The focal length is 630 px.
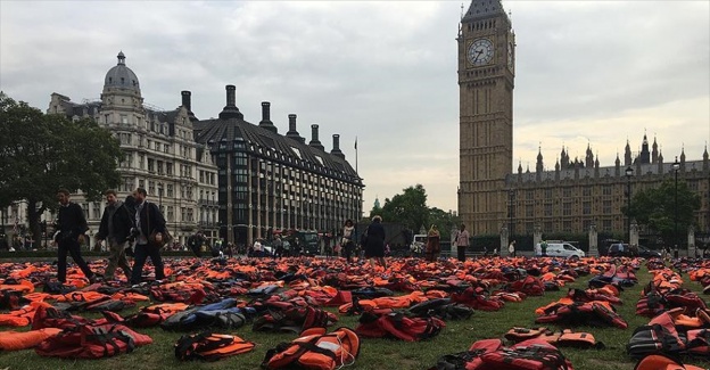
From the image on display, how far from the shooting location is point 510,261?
27234 mm

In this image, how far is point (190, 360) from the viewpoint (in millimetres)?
6285

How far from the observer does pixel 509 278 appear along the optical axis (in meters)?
15.2

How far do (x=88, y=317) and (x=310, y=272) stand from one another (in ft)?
26.3

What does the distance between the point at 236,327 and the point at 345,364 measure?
104 inches

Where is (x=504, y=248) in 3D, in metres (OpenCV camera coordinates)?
(16.17, 6.89, 68.38)

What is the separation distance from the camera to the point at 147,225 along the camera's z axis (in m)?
13.8

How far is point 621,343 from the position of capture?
7113 millimetres

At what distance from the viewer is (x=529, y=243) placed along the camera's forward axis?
262ft

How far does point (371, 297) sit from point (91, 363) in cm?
569

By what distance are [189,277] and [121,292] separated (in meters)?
4.06

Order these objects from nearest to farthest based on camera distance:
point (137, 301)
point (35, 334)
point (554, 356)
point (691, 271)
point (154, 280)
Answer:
point (554, 356)
point (35, 334)
point (137, 301)
point (154, 280)
point (691, 271)

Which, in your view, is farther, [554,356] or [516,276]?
[516,276]

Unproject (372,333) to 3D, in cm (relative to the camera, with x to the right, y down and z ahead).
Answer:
(21, 174, 745)

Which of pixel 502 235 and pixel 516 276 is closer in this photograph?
pixel 516 276

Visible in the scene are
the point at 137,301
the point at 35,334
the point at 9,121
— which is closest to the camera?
the point at 35,334

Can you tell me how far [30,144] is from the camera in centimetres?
4522

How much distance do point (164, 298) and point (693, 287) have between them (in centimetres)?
1152

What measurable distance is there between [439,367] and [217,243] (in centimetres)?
4210

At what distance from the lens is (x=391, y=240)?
187 ft

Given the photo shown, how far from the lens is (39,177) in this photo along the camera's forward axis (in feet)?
143

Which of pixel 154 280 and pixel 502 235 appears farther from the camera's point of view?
pixel 502 235

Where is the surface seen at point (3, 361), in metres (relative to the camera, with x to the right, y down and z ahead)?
(-3.49, 1.75, 6.29)
